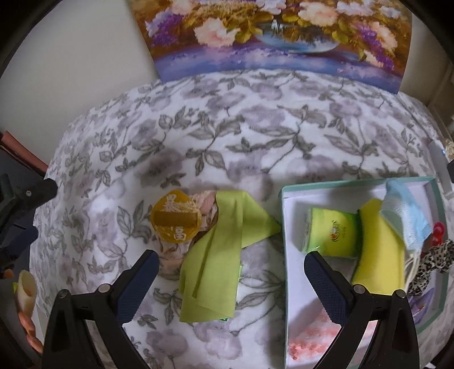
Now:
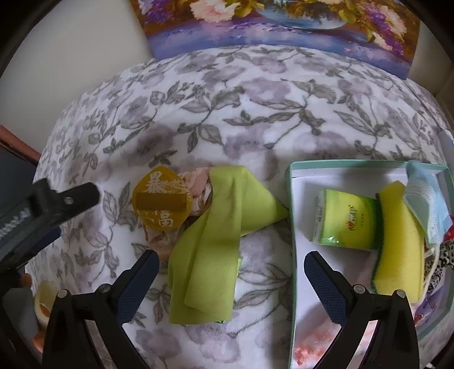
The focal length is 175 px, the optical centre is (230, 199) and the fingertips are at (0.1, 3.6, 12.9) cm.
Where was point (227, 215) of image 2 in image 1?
[231, 230]
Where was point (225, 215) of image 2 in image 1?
[228, 230]
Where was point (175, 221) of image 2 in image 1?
[187, 235]
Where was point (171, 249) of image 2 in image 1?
[183, 259]
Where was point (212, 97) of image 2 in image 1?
[216, 125]
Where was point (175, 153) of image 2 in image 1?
[184, 176]
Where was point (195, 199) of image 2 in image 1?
[204, 217]
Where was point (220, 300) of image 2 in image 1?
[225, 299]
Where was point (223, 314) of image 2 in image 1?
[228, 312]
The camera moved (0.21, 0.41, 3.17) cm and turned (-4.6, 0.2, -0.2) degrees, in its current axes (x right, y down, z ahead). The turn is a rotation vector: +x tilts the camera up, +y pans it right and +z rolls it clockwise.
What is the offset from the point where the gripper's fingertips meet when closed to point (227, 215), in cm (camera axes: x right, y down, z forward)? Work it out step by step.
Same point in image 1: (231, 230)
Lens distortion: small
Without the rotation = (231, 230) rotated by (4.6, -0.2, 0.2) degrees = (230, 216)
Shift in x = 230 − 227 = 3 px, too small to triangulate
Depth by eye ≈ 13.2 cm
Right of the camera = (x − centre x) × depth / focal length = (227 − 230) × 13.2 / 175 = -0.2 cm
Down from the camera = (y − centre y) × depth / focal length = (215 − 199) × 13.2 / 175 = 1.2 cm
From the fingertips = (right, down, depth) − fingertips = (-0.2, 1.2, 13.2) − (0.1, 3.6, 12.9) = (-0.3, -2.4, 0.3) cm
Between the fingers? no
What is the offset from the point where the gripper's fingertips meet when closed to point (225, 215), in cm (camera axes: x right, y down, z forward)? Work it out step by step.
Same point in image 1: (228, 230)
Lens distortion: small
Without the rotation = (228, 230) rotated by (4.6, -0.2, 0.2) degrees = (227, 216)
Shift in x = 227 − 225 = 2 px, too small to triangulate
Depth by eye ≈ 13.3 cm
Right of the camera = (x − centre x) × depth / focal length = (225 − 230) × 13.3 / 175 = -0.4 cm
Down from the camera = (y − centre y) × depth / focal length = (215 − 199) × 13.3 / 175 = 1.2 cm
From the fingertips = (right, down, depth) − fingertips = (-0.4, 1.2, 13.3) − (0.1, 3.6, 12.9) = (-0.5, -2.4, 0.4) cm
Between the fingers? no
